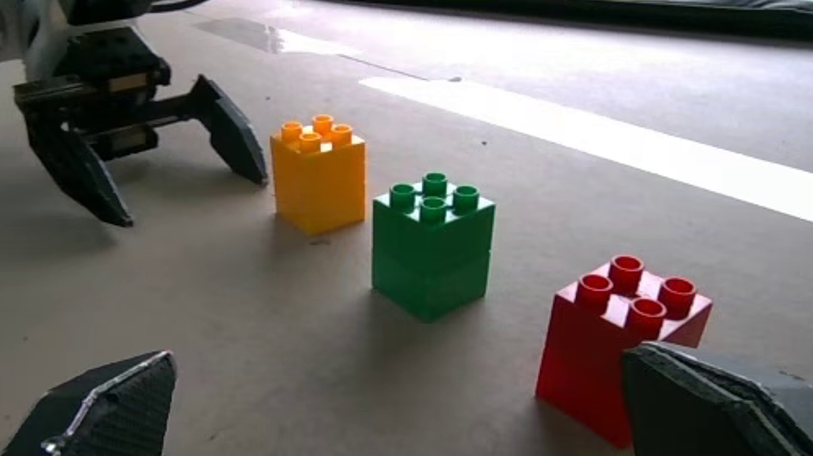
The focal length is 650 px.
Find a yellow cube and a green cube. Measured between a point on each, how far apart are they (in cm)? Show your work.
Yellow cube: pixel (318, 177), depth ≈ 27.7 cm
Green cube: pixel (432, 247), depth ≈ 21.7 cm
Offset in the image plane ≈ 5.4 cm
Depth offset = 27.7 − 21.7 = 6.0 cm
Straight-line distance = √(offset in the image plane² + depth offset²) = √(5.4² + 6.0²) = 8.1 cm
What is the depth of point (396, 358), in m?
0.222
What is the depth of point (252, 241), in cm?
29.2
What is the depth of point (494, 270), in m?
0.264
